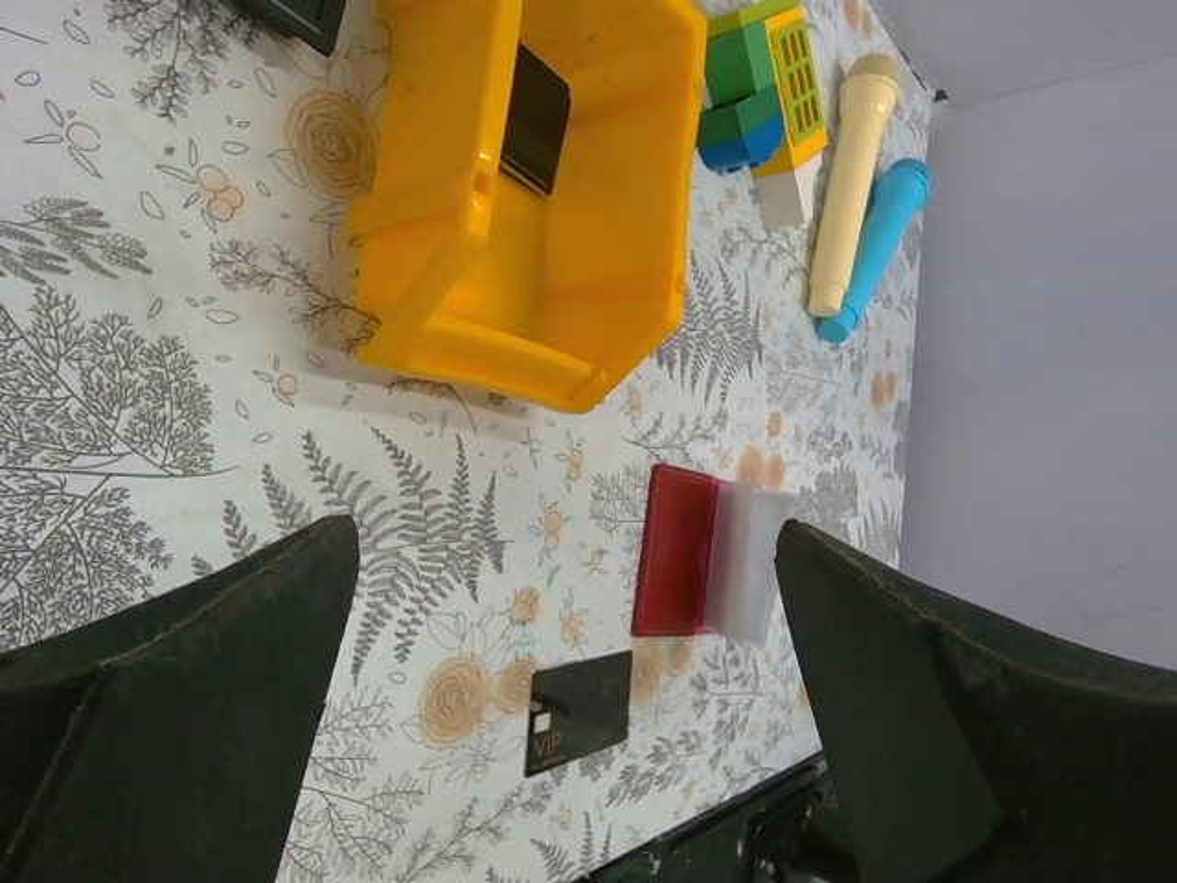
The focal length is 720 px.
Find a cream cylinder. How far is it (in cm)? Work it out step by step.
Pixel: (868, 96)
Edge pixels: (811, 313), (879, 53)
Apparent size = sqrt((879 - 811)^2 + (313 - 53)^2) = 269 px
True size: about 23.4 cm
Distance from the camera = focal length * true size / apparent size = 720 * 23.4 / 269 = 62.6 cm
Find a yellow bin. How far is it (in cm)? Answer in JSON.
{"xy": [508, 289], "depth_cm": 33.8}
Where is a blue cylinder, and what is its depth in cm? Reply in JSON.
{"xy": [902, 192], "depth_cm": 66.5}
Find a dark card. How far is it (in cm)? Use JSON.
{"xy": [578, 718], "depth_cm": 39.1}
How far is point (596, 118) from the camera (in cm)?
34.2
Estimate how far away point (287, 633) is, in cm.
11.4
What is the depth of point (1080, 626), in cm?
72.9
